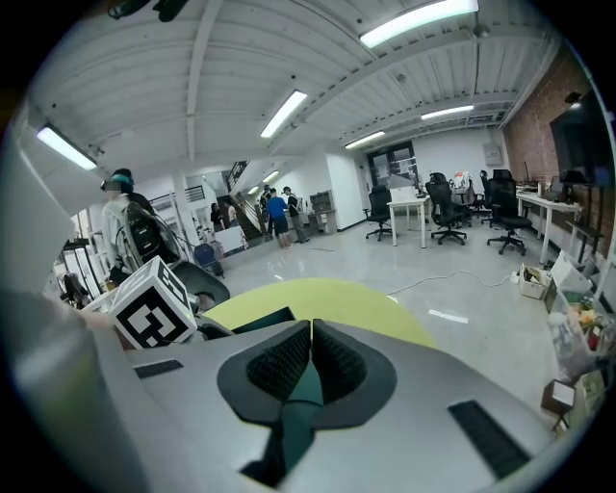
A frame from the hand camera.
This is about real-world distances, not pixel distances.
Question: Please compute the straight-line distance between point x=255, y=158 and point x=366, y=323.
Answer: My estimate is 4.65 m.

Question: What's the z-distance of point x=327, y=308 from the camera?
Answer: 0.38 m.

Question: Is point x=299, y=132 more in the foreground than point x=366, y=323? Yes or no?
Answer: no

Question: how far away is point x=391, y=171 from point x=312, y=228
Answer: I'd say 3.99 m.

Question: Distance of point x=223, y=146 from camera < 5 m? Yes or no?
Answer: yes

